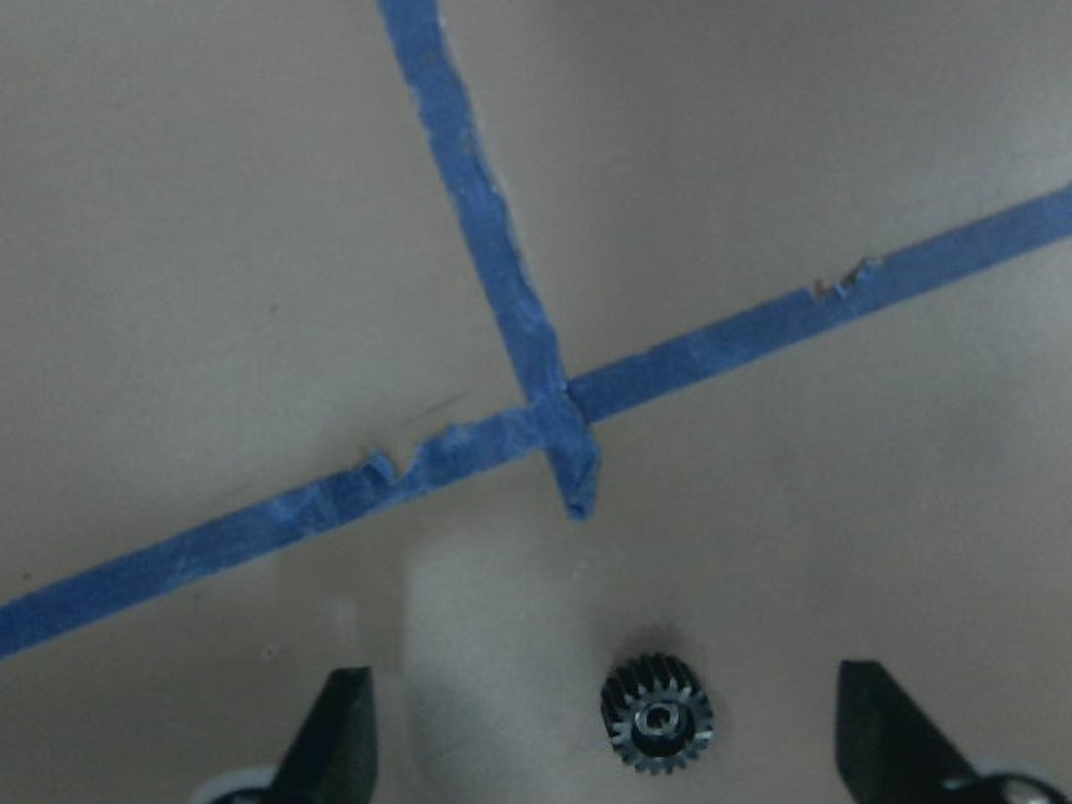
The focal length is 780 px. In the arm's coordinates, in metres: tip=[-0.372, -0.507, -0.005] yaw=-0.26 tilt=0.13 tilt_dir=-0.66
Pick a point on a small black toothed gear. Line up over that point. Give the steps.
Small black toothed gear: pixel (657, 707)
Spot straight below the gripper: (597, 674)
Error right in the image ≈ 0.012 m
Error up in the image ≈ -0.006 m
Image right, in the arm's axes = (cos(yaw), sin(yaw)) = (cos(-0.26), sin(-0.26)) = (0.966, -0.257)
Image up, in the arm's axes = (-sin(yaw), cos(yaw)) = (0.257, 0.966)
Move = error right × image right + error up × image up = 0.012 × (0.966, -0.257) + (-0.006) × (0.257, 0.966) = (0.010, -0.009) m
New position = tip + move = (-0.372, -0.507) + (0.010, -0.009) = (-0.362, -0.516) m
Distance to move = √(0.010² + (-0.009)²) = 0.013 m
Already lined up (within 0.02 m)? 0.013 < 0.02, so yes
